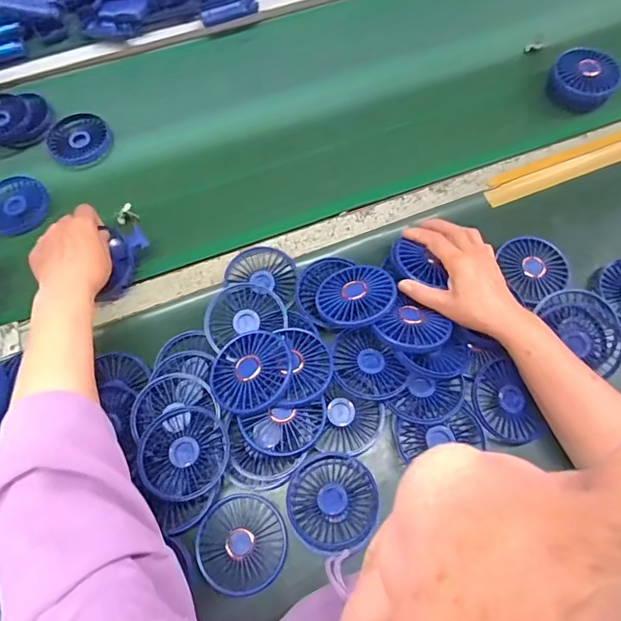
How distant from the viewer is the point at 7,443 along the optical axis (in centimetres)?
36.0

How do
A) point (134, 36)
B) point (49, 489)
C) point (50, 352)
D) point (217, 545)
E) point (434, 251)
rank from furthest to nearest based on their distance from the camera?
point (134, 36)
point (434, 251)
point (217, 545)
point (50, 352)
point (49, 489)

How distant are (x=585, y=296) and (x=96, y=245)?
0.530 metres

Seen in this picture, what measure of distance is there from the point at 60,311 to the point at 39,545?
212 millimetres

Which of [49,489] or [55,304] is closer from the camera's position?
[49,489]

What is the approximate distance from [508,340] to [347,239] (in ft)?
0.736

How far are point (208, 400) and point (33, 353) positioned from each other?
167 mm

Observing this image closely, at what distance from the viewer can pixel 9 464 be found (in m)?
0.348

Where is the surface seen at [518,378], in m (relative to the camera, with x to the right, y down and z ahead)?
(0.222, 0.073, 0.510)

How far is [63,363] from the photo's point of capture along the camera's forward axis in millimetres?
418

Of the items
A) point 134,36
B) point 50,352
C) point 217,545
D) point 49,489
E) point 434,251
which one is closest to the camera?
point 49,489

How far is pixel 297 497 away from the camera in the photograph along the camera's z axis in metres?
0.488

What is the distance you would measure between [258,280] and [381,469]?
25.1 cm

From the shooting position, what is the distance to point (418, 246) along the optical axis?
53.2cm

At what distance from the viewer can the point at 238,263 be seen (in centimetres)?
57.6

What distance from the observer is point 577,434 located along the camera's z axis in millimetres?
456

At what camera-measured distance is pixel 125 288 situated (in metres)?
0.558

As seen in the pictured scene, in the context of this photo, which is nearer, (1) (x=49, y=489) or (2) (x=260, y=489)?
(1) (x=49, y=489)

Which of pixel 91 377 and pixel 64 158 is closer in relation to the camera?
pixel 91 377

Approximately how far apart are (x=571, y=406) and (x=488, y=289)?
13.4cm

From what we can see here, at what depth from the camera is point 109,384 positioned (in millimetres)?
520

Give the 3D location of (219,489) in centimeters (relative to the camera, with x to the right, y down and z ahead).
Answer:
(-9.0, 17.7, 47.8)

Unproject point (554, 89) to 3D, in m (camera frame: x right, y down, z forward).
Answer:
(0.336, -0.303, 0.653)
